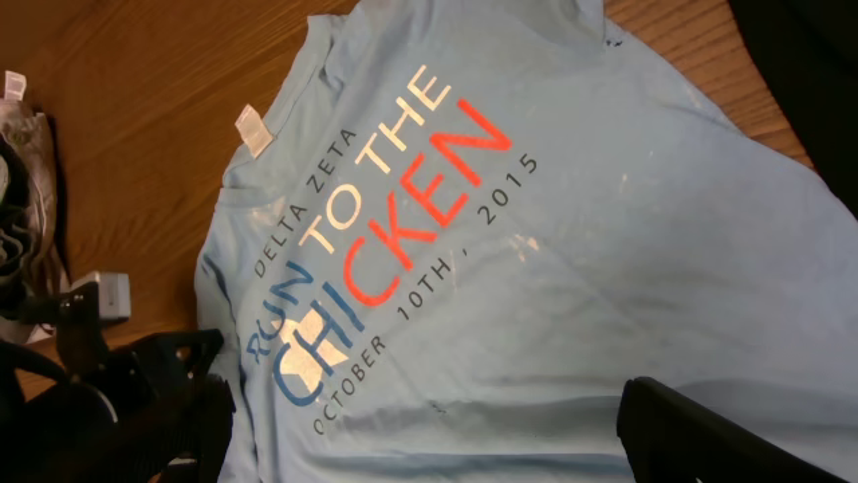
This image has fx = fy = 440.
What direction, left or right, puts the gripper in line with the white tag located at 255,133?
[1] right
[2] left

[2]

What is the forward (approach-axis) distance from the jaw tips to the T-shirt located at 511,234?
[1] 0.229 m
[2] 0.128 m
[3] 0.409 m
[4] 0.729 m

[1]

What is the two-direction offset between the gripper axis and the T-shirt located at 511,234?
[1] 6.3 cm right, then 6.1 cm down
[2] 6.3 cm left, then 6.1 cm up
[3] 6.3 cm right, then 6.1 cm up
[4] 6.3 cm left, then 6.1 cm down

[1]

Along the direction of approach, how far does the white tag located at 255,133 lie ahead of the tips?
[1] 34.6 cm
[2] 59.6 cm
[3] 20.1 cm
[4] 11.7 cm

[1]

